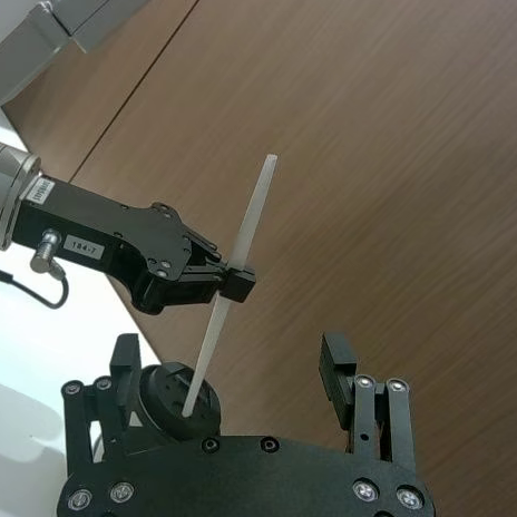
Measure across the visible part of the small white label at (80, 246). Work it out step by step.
Actual size ≈ 2.1 cm
Opposite edges: (64, 241), (101, 253)
Apparent size = √((101 - 64)² + (253 - 241)²) = 39 px
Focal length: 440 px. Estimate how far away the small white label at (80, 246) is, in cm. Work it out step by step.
Depth = focal length · actual size / apparent size = 440 · 2.1 / 39 = 23.7 cm
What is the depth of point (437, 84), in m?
0.447
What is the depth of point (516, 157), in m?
0.400
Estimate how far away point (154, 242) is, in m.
0.252
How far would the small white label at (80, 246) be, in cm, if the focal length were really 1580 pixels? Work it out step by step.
Depth = focal length · actual size / apparent size = 1580 · 2.1 / 39 = 85.1 cm
